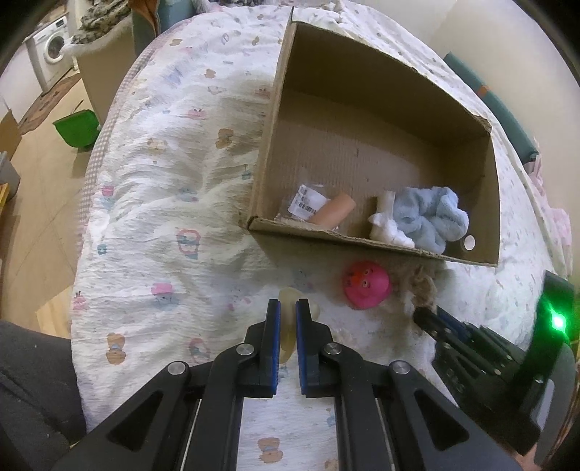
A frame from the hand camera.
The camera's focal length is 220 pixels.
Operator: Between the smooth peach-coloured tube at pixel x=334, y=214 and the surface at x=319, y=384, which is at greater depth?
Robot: the smooth peach-coloured tube at pixel x=334, y=214
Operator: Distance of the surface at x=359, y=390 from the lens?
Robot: 5.7 cm
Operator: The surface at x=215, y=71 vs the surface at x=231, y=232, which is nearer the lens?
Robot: the surface at x=231, y=232
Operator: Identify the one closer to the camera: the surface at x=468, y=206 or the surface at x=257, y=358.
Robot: the surface at x=257, y=358
